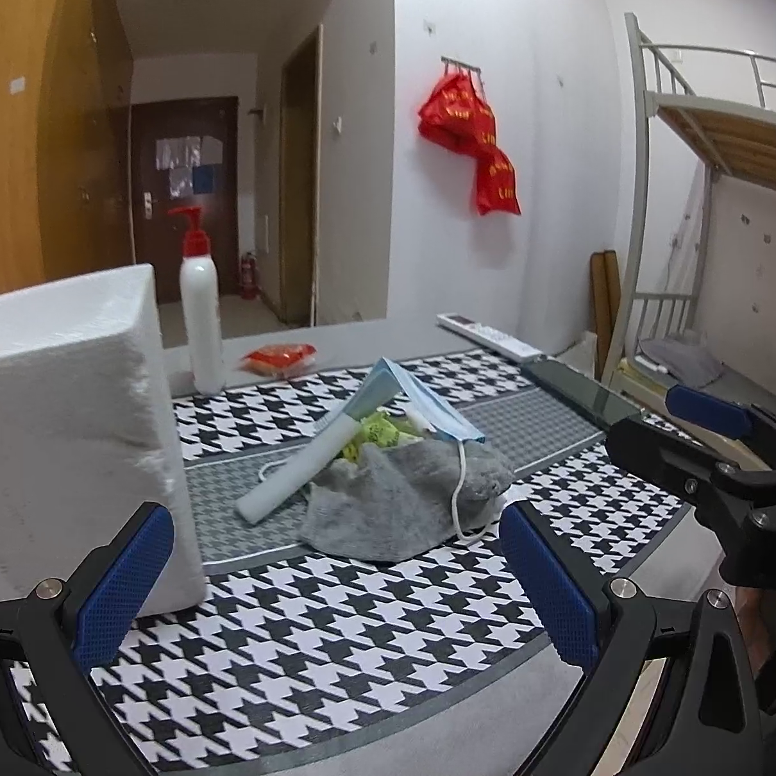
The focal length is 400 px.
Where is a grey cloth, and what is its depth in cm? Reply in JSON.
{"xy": [397, 499], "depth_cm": 25.2}
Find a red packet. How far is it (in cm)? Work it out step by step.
Location: (278, 356)
Edge pixels: (242, 363), (311, 360)
Apparent size = √((311 - 242)² + (363 - 360)²) = 69 px
Real size ≈ 8.6 cm
Depth = focal length · real size / apparent size = 400 · 8.6 / 69 = 49.9 cm
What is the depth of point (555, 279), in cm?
179.6
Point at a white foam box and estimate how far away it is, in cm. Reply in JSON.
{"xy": [11, 429], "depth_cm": 11.0}
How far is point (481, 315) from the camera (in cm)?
169.9
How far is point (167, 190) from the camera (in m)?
3.152
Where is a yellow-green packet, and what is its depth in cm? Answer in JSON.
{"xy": [374, 432], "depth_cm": 28.4}
